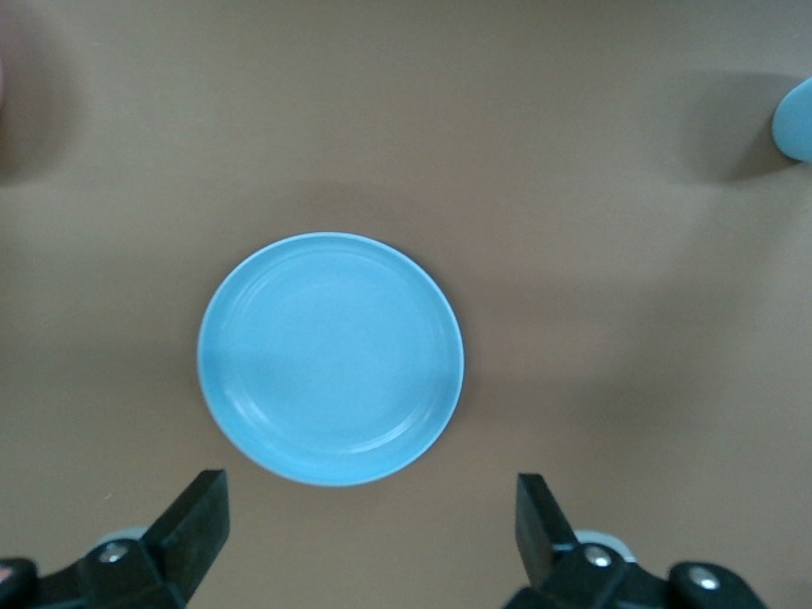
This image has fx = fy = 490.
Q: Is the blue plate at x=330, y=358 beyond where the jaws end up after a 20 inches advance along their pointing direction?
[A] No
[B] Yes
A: [A]
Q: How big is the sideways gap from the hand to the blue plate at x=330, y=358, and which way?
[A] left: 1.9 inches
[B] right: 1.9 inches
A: [A]
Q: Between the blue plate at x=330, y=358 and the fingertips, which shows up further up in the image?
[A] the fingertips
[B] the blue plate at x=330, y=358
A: [B]
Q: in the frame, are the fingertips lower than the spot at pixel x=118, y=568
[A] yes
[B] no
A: [B]
